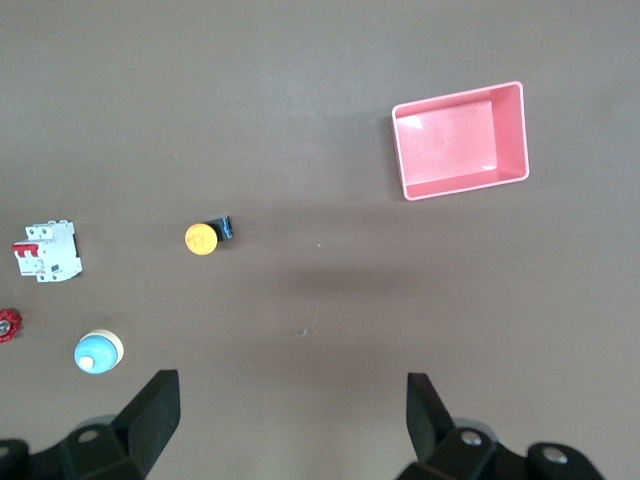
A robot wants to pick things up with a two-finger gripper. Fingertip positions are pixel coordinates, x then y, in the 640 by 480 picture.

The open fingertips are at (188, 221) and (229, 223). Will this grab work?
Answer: Yes

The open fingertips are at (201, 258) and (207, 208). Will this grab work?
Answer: Yes

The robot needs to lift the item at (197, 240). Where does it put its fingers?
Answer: [[195, 215], [222, 253]]

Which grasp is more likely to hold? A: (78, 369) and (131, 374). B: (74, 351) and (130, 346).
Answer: B

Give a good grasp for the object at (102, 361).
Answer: [[82, 329], [121, 368]]

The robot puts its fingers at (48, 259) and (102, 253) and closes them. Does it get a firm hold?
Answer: No

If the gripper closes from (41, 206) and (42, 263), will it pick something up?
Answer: No

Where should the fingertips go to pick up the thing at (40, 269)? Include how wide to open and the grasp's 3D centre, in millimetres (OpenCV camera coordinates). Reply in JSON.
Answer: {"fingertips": [[29, 222], [57, 283]], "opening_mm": 90, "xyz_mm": [-380, 17, 523]}

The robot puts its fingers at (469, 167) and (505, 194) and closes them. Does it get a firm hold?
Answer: Yes

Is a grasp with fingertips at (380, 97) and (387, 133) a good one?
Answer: No

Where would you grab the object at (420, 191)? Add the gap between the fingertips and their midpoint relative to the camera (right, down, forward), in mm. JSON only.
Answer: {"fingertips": [[459, 173], [462, 196]], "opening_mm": 28, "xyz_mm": [171, -70, 479]}

